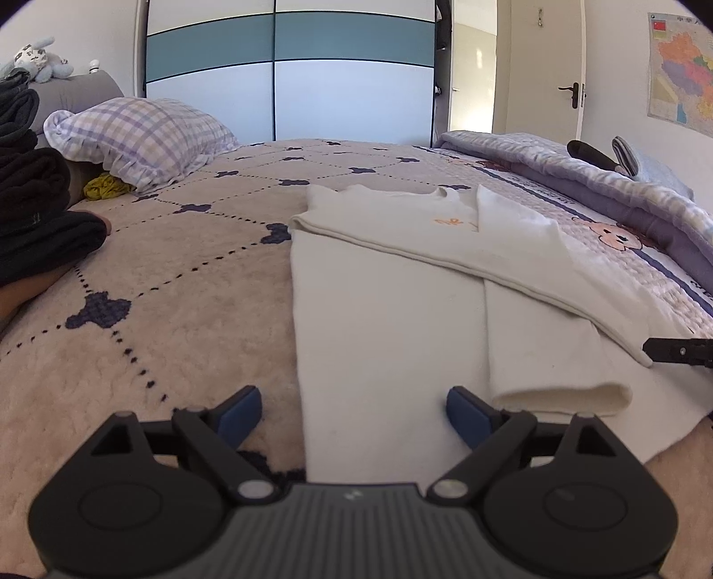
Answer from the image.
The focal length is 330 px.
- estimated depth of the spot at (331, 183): 58.4 cm.
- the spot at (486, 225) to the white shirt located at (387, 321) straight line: 25.2 cm.
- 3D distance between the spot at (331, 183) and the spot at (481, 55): 348.9 cm.
